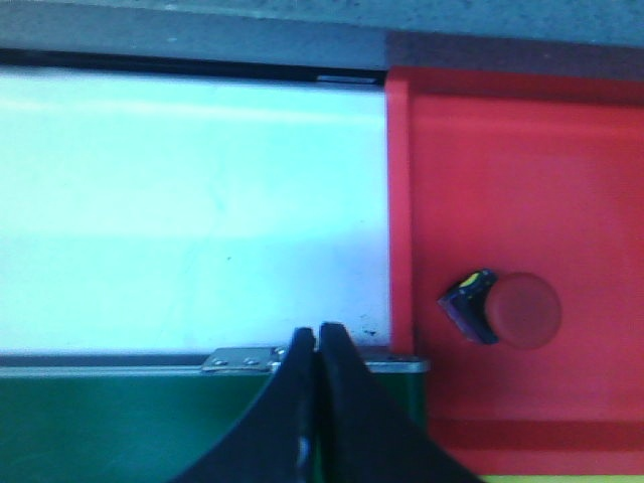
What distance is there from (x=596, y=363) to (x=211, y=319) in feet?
0.81

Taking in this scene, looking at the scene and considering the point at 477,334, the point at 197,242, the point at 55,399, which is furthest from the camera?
the point at 197,242

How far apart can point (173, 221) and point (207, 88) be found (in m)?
0.09

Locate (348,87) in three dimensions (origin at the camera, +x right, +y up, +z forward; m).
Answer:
(0.021, 0.096, 0.334)

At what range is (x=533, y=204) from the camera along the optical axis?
0.33 metres

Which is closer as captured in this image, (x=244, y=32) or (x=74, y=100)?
(x=244, y=32)

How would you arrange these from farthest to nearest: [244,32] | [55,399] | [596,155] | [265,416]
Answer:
[596,155]
[244,32]
[55,399]
[265,416]

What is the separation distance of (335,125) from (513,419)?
218 mm

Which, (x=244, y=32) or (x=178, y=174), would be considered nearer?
(x=244, y=32)

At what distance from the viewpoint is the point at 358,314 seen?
315 mm

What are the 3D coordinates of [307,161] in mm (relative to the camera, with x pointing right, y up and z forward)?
(-7, 45, 326)

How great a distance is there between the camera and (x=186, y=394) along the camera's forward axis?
233 mm

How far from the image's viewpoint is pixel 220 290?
12.22 inches

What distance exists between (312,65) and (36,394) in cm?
23.8

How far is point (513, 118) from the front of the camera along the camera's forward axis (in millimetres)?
341

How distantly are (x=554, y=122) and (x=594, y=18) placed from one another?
104mm

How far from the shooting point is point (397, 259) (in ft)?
0.95

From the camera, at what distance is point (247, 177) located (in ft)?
1.05

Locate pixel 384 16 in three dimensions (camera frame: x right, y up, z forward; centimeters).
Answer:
(3.2, 10.2, 24.0)

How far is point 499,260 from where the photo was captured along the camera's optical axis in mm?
327

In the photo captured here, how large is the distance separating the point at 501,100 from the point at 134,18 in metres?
0.24

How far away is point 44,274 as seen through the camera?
303mm

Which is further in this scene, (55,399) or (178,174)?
(178,174)
